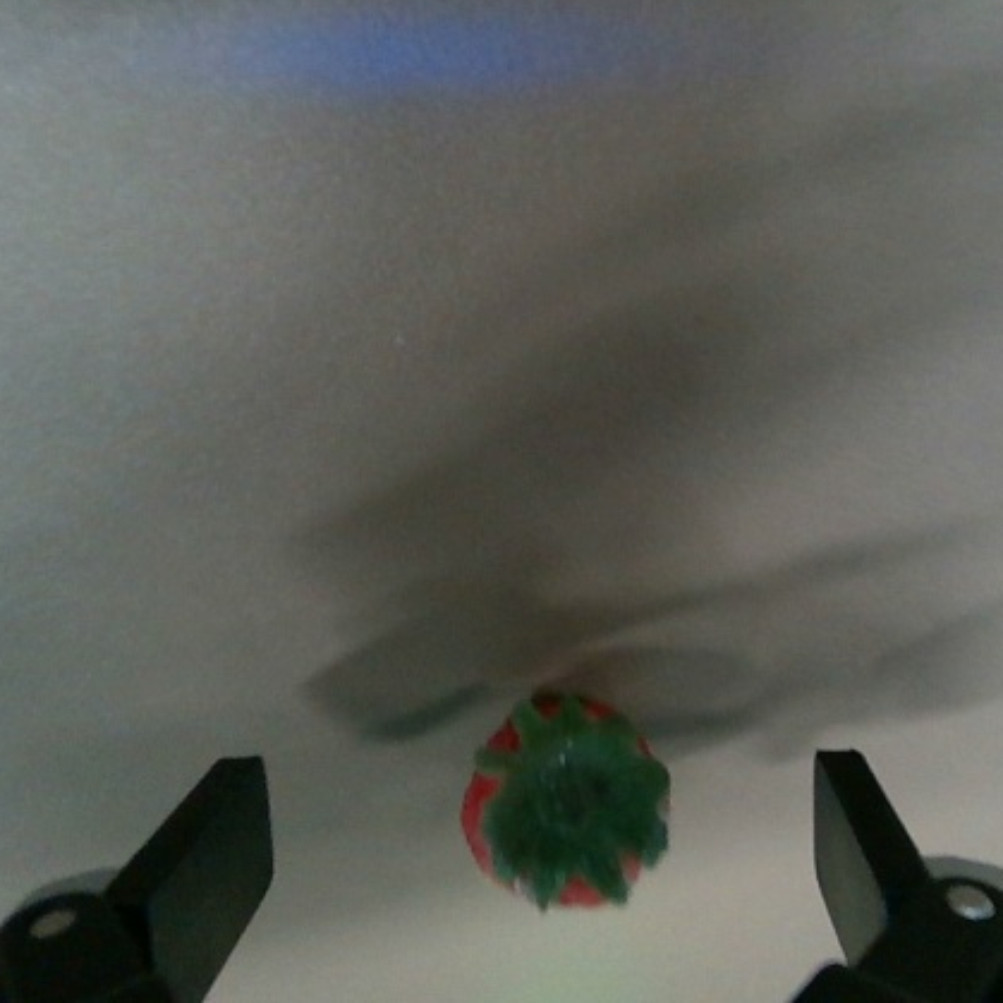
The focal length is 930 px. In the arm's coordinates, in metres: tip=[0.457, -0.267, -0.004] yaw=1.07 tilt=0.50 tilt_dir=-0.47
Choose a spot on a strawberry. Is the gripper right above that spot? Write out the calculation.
Strawberry: pixel (563, 812)
Spot straight below the gripper: (543, 769)
Gap right in the image ~ 0.004 m
Gap up in the image ~ 0.012 m (as if seen from straight overhead; perspective puts the point's pixel below the landing spot)
Image right, in the arm's axes = (cos(yaw), sin(yaw)) = (cos(1.07), sin(1.07)) = (0.480, 0.877)
Image up, in the arm's axes = (-sin(yaw), cos(yaw)) = (-0.877, 0.480)
Move = gap right * image right + gap up * image up = 0.004 * (0.480, 0.877) + 0.012 * (-0.877, 0.480) = (-0.009, 0.009) m
Target = tip + move = (0.457, -0.267) + (-0.009, 0.009) = (0.448, -0.258) m
Length of the move = sqrt((-0.009)**2 + 0.009**2) = 0.013 m
Lined up (within 0.02 m)? 0.013 < 0.02, so yes
